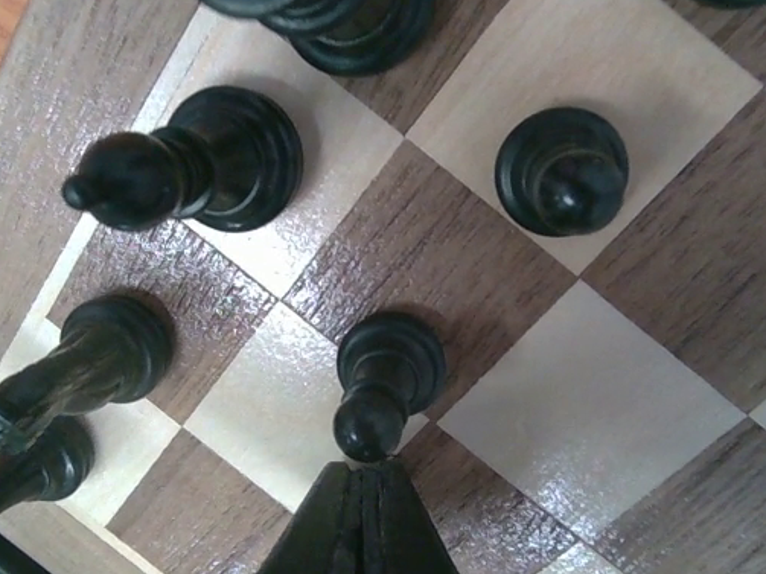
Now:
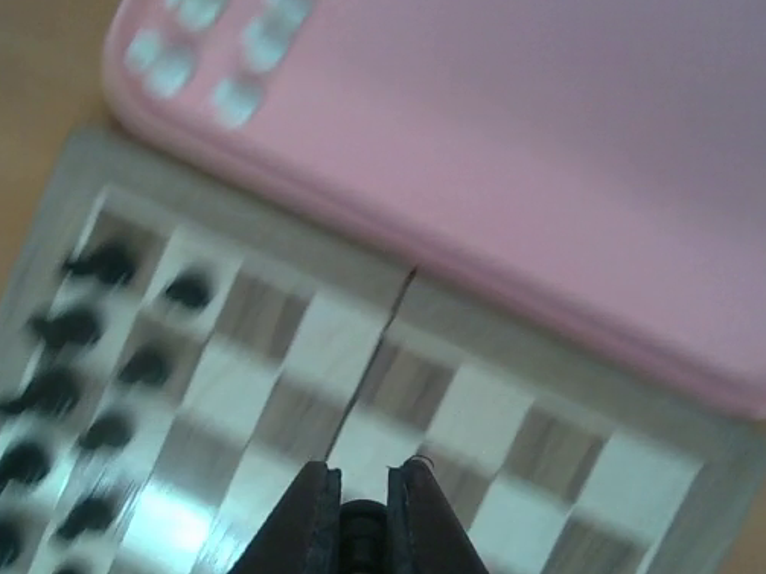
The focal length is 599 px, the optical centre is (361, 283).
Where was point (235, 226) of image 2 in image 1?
out of view
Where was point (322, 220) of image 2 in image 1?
out of view
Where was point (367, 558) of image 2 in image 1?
on the gripper
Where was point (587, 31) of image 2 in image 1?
out of view
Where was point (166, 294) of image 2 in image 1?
out of view
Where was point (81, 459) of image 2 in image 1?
out of view
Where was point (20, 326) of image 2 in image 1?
out of view
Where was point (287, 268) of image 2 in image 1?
out of view
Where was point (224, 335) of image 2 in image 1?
out of view
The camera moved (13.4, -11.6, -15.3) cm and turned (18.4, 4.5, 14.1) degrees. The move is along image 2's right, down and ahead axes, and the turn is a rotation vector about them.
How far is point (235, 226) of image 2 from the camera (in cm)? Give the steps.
In image 1: out of view, so can't triangulate
Depth by eye ≈ 22.3 cm
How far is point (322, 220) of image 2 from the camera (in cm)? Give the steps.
In image 1: out of view, so can't triangulate
Depth by eye ≈ 23.1 cm
